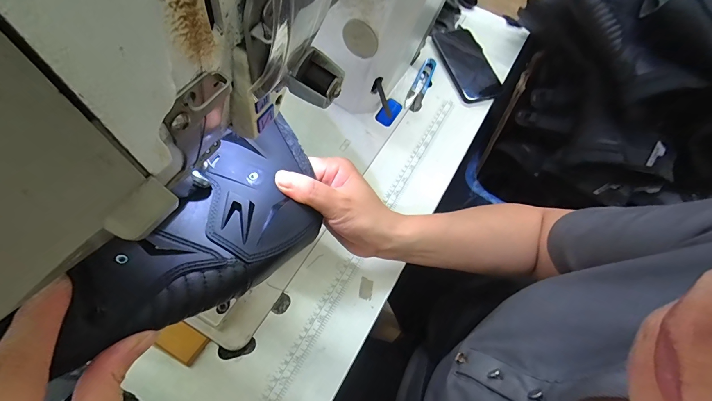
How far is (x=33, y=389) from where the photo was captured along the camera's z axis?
0.396 feet

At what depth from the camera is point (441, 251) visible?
32.5cm

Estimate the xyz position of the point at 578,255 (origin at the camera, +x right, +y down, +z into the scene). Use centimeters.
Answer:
(21.0, 5.2, 30.3)

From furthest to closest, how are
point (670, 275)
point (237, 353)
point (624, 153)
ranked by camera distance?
point (624, 153)
point (237, 353)
point (670, 275)

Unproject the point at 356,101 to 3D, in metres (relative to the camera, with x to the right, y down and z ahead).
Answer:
(0.001, -0.150, 0.487)

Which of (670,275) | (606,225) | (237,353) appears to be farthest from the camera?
(237,353)

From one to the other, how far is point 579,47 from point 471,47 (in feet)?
0.558

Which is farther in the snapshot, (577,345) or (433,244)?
(433,244)

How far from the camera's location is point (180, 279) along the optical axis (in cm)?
19.3

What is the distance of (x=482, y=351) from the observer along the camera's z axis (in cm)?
28.2

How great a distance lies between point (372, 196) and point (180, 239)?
150 mm

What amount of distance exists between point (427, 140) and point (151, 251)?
0.414 meters

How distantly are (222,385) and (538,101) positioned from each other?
2.170 feet

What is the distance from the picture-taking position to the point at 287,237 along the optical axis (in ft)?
0.807

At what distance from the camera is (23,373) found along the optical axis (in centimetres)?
12.1

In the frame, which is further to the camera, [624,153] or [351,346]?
[624,153]

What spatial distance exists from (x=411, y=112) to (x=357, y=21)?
19.9cm

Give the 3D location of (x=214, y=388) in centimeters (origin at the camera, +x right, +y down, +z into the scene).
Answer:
(-15.4, 20.4, 34.9)

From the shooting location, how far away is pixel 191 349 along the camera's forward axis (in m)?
0.361

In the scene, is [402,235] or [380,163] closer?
[402,235]

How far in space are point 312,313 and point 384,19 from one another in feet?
1.129

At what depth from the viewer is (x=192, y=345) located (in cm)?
36.2

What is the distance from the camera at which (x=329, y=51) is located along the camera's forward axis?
0.422 metres
